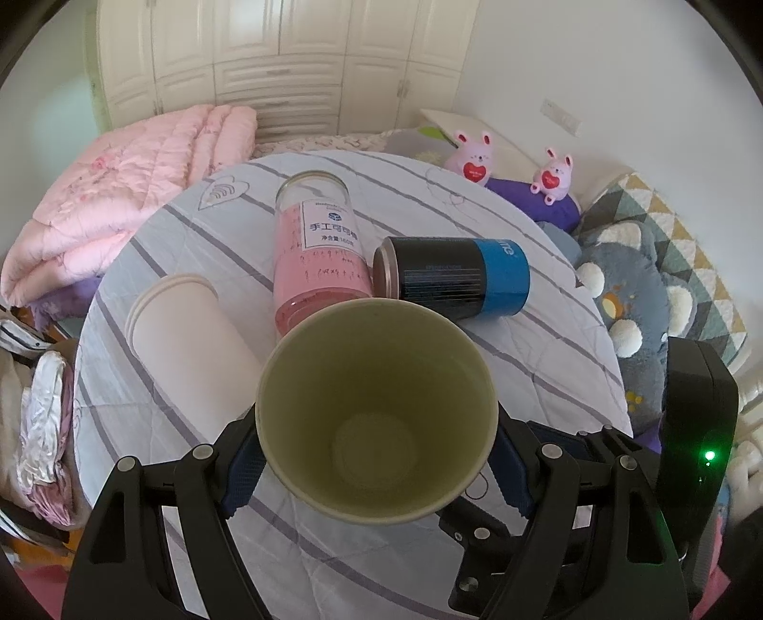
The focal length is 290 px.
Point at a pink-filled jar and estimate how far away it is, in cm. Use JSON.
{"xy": [319, 263], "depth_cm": 16.8}
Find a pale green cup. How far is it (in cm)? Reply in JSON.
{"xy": [377, 409], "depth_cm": 13.9}
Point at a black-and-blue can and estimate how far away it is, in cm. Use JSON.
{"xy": [462, 278], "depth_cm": 18.9}
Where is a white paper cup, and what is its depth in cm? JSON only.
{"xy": [179, 332], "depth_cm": 13.2}
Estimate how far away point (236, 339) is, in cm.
15.1
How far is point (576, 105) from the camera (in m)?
0.77
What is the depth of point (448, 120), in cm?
128.6
